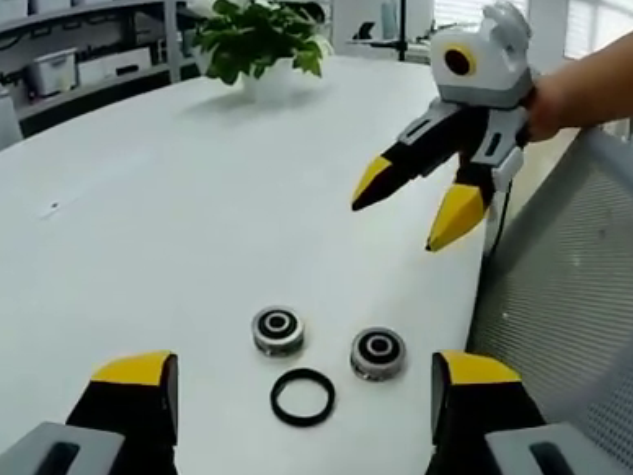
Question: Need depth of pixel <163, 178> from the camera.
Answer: 20.7 in

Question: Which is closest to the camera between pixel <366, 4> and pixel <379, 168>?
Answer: Pixel <379, 168>

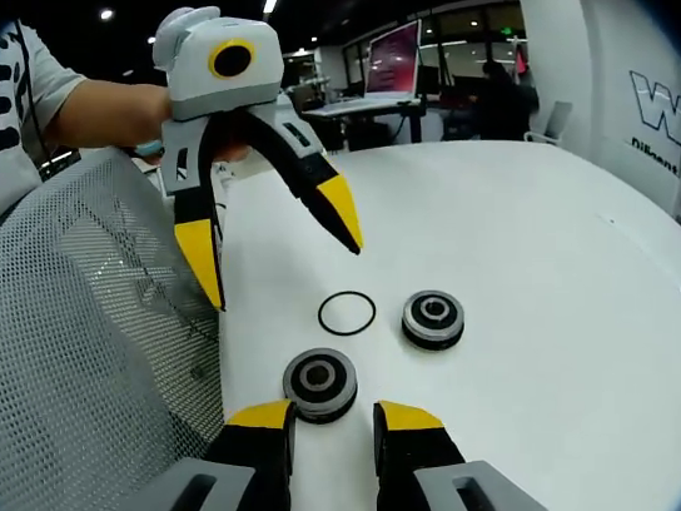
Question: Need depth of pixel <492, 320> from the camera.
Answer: 6.7 in

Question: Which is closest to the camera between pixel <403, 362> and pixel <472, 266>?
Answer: Pixel <403, 362>

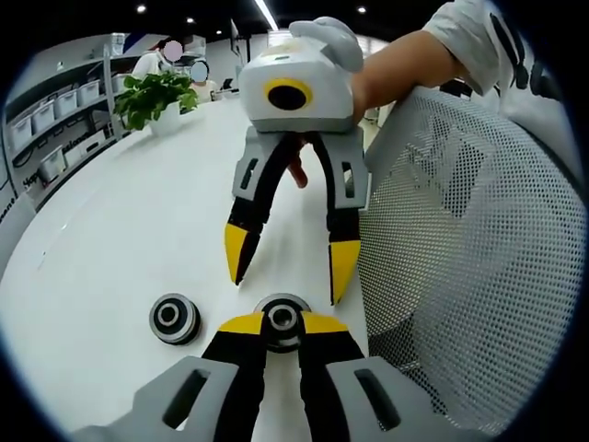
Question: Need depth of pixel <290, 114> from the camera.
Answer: 4.5 in

